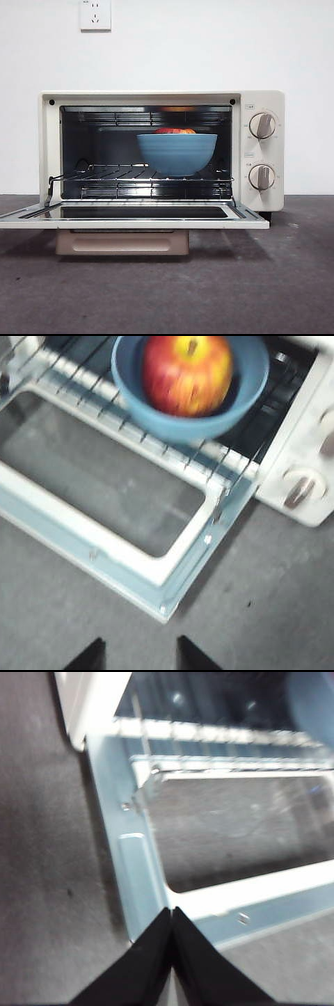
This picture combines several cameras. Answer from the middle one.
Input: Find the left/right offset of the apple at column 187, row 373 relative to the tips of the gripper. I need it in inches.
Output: The side-to-side move that centers the gripper on the apple at column 187, row 373 is 1.4 in right.
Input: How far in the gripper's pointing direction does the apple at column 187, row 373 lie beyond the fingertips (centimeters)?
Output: The gripper's remaining advance to be level with the apple at column 187, row 373 is 22.7 cm.
